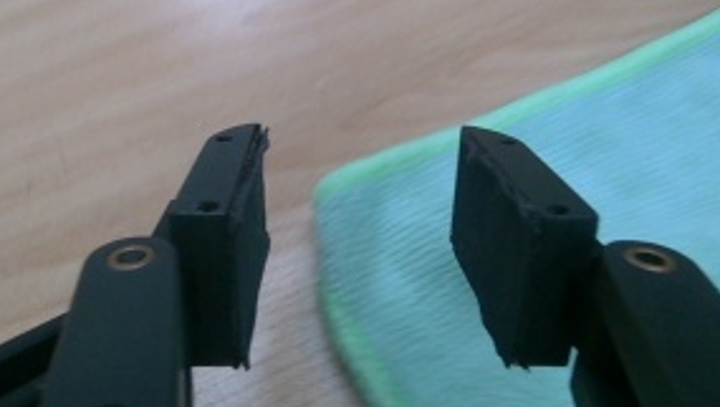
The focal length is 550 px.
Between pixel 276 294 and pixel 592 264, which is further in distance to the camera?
pixel 276 294

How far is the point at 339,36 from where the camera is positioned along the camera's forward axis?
0.180 metres

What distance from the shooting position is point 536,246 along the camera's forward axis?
0.077 metres

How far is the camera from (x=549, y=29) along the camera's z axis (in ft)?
0.600

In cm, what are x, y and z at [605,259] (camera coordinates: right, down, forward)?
(3.2, 0.7, 7.5)

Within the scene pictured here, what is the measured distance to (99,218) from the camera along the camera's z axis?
147 millimetres

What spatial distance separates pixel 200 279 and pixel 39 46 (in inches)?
5.72

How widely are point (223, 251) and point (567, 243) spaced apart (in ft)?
0.156

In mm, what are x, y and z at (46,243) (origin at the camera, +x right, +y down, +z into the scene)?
(-85, 11, 144)

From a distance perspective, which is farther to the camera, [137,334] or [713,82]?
[713,82]

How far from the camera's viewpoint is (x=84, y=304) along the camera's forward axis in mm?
63

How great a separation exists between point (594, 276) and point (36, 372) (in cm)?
7.4

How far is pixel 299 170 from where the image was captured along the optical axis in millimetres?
156

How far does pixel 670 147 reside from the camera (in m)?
0.162

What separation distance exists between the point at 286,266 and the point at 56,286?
60mm

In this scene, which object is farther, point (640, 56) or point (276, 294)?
point (640, 56)

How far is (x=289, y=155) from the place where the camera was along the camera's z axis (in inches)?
6.23

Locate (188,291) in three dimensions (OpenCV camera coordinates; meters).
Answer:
(-0.025, 0.013, 0.078)

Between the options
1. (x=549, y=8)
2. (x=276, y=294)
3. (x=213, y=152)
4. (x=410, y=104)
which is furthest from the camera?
(x=549, y=8)

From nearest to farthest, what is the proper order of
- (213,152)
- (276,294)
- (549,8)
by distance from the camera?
(213,152)
(276,294)
(549,8)

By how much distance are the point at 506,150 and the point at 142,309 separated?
0.209 ft

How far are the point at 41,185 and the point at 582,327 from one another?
14.4cm

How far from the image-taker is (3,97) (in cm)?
16.6
